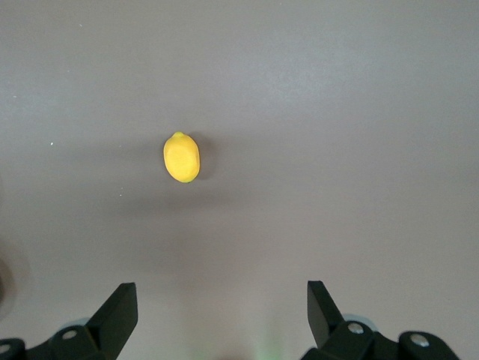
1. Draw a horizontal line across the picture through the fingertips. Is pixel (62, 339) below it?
yes
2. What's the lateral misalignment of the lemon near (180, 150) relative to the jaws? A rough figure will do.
left 4 inches
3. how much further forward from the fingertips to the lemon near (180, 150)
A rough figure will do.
13 inches
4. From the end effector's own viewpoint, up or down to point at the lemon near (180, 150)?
up
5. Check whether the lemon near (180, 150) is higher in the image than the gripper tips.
yes
